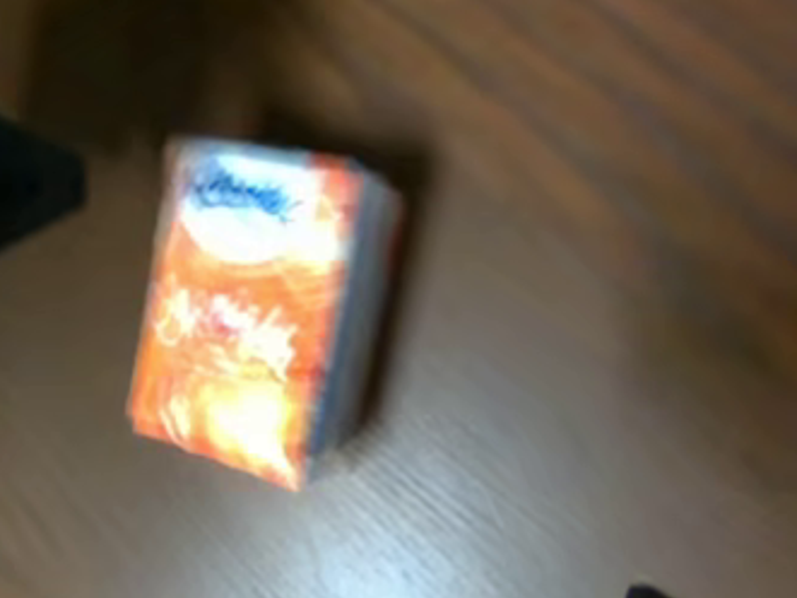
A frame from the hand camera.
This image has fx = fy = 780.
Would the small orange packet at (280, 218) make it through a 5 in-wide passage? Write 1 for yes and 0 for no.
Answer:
1
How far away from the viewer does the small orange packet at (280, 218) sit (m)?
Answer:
Around 0.170 m.
